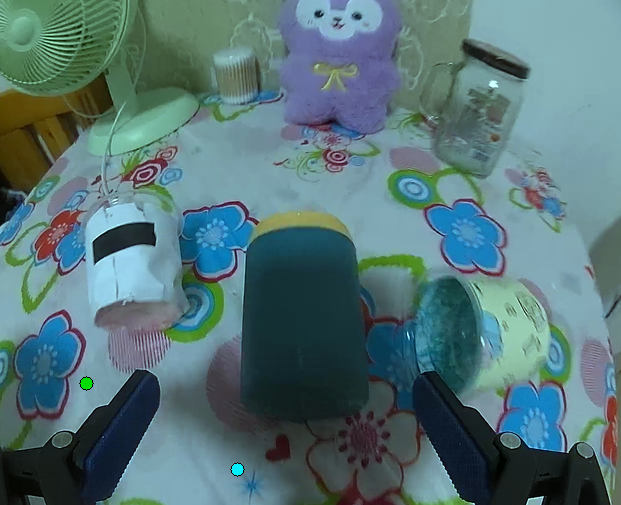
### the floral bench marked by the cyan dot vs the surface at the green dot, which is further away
The surface at the green dot sits farther back.

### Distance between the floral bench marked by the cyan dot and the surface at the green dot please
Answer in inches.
About 4.8 inches apart.

